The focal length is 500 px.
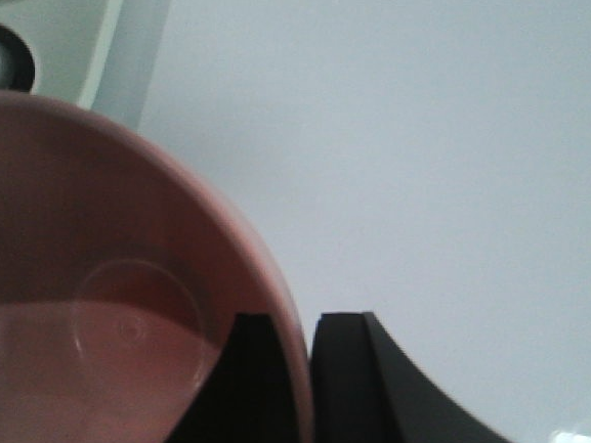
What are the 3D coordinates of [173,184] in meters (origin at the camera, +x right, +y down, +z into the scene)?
(-0.063, -0.019, 0.259)

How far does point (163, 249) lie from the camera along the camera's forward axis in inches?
6.00

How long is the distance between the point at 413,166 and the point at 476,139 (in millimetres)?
54

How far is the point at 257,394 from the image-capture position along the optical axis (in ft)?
0.272

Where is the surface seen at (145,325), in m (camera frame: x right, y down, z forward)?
(-0.045, 0.032, 0.153)

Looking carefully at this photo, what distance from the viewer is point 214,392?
0.277 feet

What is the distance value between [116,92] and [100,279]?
0.635ft

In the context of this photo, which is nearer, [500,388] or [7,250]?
[7,250]

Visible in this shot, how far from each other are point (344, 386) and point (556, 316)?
1.109 ft

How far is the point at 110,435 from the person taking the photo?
5.85 inches

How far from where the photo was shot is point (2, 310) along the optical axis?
0.494 feet

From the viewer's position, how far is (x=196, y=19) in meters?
0.328

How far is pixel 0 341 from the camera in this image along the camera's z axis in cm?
14.9

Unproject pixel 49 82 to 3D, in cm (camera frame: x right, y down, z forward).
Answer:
(-12.2, -6.9, 25.1)

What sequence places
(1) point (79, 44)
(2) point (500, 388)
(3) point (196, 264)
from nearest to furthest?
(3) point (196, 264) → (1) point (79, 44) → (2) point (500, 388)

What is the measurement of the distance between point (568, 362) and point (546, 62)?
0.223 meters

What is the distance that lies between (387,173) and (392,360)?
0.883 ft

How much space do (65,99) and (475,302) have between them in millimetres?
289

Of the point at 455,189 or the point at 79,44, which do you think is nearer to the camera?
the point at 79,44

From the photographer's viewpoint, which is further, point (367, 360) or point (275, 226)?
point (275, 226)

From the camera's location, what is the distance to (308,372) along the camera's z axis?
9.5cm

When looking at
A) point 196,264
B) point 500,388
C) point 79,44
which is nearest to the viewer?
point 196,264

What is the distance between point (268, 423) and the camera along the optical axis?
0.248 feet
